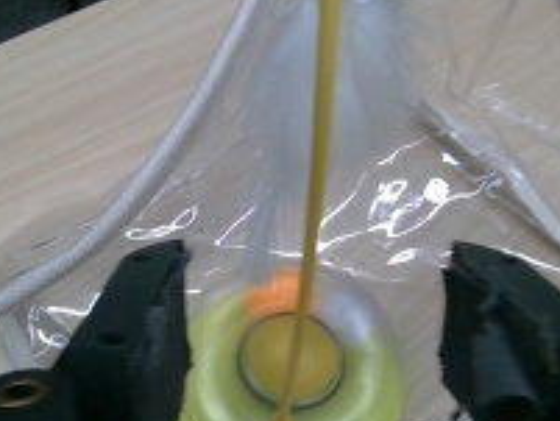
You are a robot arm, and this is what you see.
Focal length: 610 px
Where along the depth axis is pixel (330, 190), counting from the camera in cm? 31.3 centimetres
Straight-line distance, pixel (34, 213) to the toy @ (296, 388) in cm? 17.3 centimetres
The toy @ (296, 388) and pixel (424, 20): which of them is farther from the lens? pixel (424, 20)
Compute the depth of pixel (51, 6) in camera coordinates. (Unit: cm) 131.1 centimetres
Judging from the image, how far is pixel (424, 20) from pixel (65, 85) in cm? 22.0 centimetres
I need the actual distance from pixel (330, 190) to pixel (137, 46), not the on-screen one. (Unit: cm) 15.1 centimetres
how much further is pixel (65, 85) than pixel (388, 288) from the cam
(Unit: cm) 5.9 centimetres
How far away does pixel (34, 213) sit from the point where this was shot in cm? 29.8 centimetres
